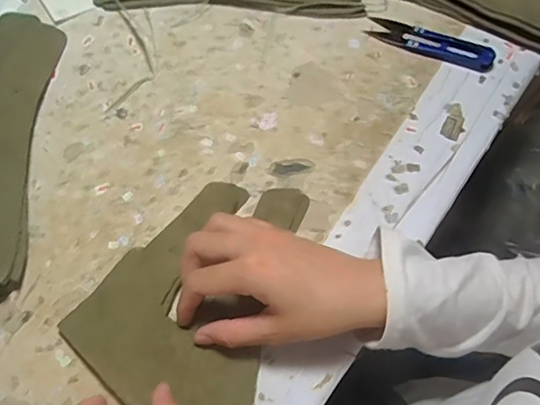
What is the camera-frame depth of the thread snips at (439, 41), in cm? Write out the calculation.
Opposite edges: (369, 19), (496, 58)
Physical span parallel to the image plane ~ 10.6 cm
Span in pixels = sqrt((496 - 369)**2 + (58 - 19)**2) = 133 px
Focal length ~ 500 px
Depth = focal length * physical span / span in pixels = 500 * 10.6 / 133 = 39.8 cm
